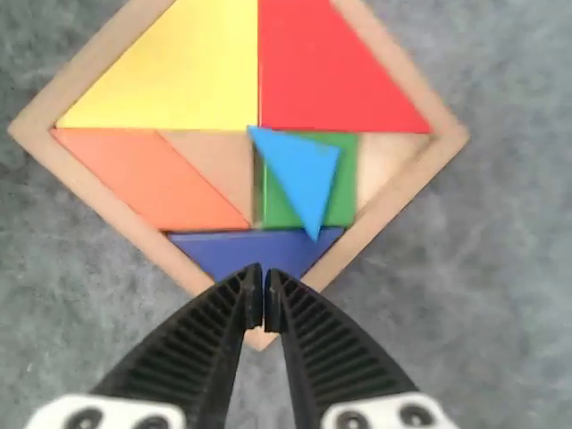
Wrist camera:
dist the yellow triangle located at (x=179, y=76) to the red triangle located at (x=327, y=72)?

roughly 0.055 m

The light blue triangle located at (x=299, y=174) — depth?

roughly 0.157 m

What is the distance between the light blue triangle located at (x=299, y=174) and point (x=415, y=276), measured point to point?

roughly 0.072 m

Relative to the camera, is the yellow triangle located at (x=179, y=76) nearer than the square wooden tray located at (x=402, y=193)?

yes

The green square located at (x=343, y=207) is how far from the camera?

roughly 0.165 m

